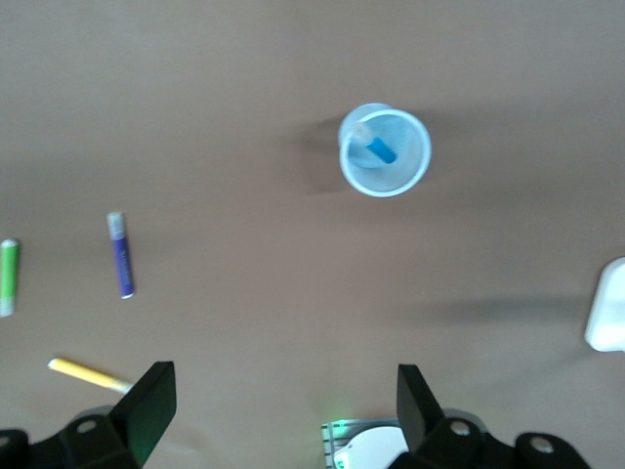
For pointing at the purple marker at (115, 217), the required shift in the wrist image is up.
The purple marker at (115, 217) lies to the gripper's left.
Looking down the gripper's axis, the fingertips are behind the purple marker at (115, 217) by 35 centimetres.
